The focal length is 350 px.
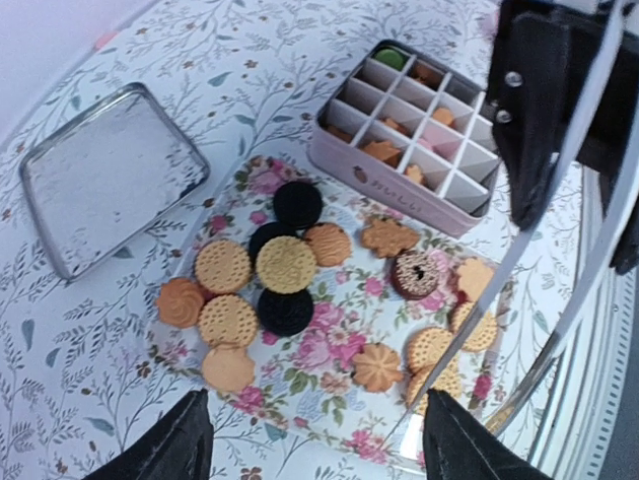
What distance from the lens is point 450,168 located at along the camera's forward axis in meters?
0.301

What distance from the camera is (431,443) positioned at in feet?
0.277

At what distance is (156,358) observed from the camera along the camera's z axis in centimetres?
24.6

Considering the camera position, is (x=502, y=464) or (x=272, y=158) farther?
(x=272, y=158)

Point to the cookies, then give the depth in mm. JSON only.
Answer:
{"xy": [286, 265], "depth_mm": 277}

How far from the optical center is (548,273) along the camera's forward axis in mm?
335

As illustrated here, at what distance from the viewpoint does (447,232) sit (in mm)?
314

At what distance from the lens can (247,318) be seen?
0.267 meters

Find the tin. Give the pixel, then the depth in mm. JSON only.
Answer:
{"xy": [391, 184], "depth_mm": 301}

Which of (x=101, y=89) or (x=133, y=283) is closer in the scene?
(x=133, y=283)

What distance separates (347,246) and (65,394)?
0.296 metres

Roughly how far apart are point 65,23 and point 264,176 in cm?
37.5

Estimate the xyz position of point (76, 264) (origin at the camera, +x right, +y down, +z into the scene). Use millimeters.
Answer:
(-231, 24, 273)

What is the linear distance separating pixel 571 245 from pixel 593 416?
0.697 feet

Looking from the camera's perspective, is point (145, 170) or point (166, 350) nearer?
point (166, 350)

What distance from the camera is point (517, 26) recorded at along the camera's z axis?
3.73 inches

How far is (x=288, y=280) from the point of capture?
0.895 feet

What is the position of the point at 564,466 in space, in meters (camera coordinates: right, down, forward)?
(0.268, 0.248, 0.256)

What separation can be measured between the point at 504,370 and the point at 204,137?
1.271 feet
